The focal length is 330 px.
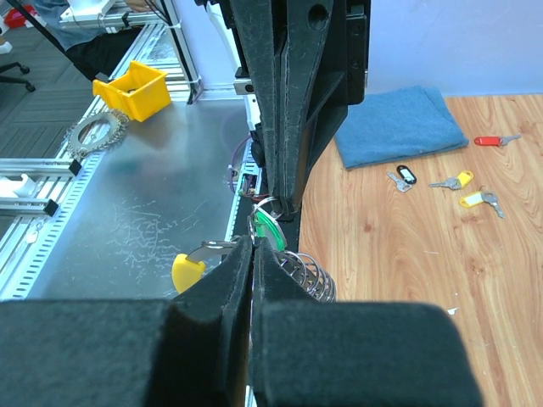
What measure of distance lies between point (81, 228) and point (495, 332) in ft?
2.355

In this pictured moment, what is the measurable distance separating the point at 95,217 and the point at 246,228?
0.315 m

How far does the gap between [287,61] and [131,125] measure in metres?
0.770

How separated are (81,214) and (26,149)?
6.509 feet

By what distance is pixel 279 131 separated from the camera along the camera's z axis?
14.3 cm

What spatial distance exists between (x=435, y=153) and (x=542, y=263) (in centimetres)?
25.3

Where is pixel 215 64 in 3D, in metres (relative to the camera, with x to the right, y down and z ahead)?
(-0.132, -0.336, 0.808)

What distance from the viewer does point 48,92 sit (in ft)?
8.470

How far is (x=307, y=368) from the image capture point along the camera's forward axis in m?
0.030

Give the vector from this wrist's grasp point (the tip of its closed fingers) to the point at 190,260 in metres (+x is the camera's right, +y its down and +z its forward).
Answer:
(-0.035, 0.012, 0.027)

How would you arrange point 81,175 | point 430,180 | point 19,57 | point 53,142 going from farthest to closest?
point 19,57 > point 53,142 > point 81,175 > point 430,180

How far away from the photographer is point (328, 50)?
154 mm

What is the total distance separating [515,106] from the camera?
2.249 ft

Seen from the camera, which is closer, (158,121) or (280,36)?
(280,36)

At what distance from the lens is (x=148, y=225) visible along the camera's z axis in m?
0.627

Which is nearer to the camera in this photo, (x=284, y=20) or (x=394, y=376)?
(x=394, y=376)

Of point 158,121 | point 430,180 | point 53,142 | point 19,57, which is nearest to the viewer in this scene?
point 430,180

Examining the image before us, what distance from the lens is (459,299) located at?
47.6 centimetres

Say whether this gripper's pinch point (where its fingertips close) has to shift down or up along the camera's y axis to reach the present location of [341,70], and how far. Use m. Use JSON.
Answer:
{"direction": "up", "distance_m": 0.084}

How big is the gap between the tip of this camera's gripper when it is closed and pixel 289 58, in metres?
0.081

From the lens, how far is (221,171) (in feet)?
2.245

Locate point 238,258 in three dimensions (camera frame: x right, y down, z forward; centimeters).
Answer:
(-1.0, 2.0, 11.4)

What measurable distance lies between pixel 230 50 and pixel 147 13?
0.814 m

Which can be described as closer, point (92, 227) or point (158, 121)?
point (92, 227)

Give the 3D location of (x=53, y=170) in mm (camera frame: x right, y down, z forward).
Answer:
(-488, -71, 739)

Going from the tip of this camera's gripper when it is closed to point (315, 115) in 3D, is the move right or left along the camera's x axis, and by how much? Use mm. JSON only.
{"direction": "right", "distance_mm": 28}

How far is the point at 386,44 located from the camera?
708 millimetres
